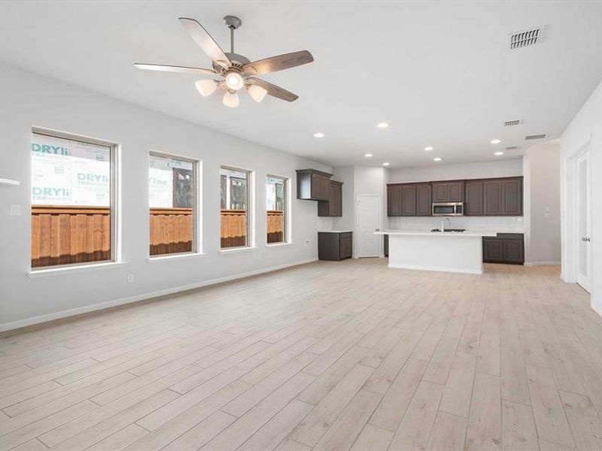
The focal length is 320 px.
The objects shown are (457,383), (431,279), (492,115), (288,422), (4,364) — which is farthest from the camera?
(431,279)

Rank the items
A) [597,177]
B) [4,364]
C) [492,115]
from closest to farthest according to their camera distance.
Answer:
1. [4,364]
2. [597,177]
3. [492,115]

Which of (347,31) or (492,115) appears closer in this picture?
(347,31)

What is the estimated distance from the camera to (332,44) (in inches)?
119

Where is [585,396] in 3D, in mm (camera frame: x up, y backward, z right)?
(-1137, -1997, 1892)

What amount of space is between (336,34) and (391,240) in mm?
5700

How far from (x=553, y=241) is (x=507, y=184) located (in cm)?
187

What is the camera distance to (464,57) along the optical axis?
3.18 metres

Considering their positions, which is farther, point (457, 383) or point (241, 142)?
point (241, 142)

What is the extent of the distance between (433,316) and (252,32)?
3620 mm

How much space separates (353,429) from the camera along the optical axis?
176cm

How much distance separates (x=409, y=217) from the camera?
10116mm

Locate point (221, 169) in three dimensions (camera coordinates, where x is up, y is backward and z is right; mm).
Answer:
(1114, -6368, -1552)

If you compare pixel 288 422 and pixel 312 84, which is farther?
pixel 312 84

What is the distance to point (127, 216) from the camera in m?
4.68

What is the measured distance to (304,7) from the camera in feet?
8.21

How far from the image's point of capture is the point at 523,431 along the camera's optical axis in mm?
1681

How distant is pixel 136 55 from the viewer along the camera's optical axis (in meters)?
3.34

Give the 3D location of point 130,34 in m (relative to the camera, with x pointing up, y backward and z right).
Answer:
(1.74, -2.96, -1.54)

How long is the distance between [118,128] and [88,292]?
2.26 metres

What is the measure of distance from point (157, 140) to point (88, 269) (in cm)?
211

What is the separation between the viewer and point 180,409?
202cm

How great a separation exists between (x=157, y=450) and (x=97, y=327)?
8.22 feet
